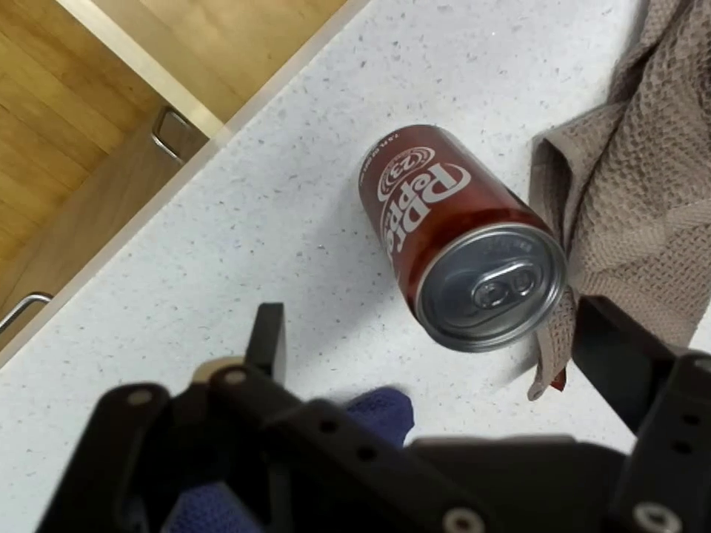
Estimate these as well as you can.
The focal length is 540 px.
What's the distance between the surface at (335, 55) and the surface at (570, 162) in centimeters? 12
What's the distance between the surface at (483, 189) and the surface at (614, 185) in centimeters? 12
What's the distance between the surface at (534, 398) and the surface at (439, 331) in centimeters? 23
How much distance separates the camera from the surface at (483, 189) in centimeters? 19
